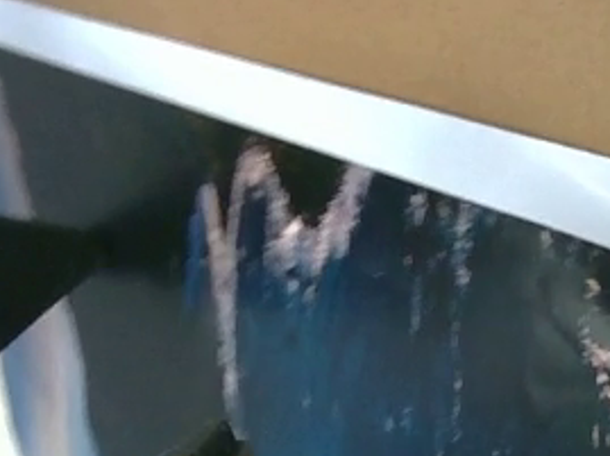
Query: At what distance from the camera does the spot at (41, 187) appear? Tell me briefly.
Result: I'd estimate 33 cm.
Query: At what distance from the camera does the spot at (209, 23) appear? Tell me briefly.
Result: I'd estimate 25 cm.
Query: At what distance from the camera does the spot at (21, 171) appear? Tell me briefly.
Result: I'd estimate 34 cm.
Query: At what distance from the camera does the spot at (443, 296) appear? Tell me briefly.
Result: I'd estimate 20 cm.
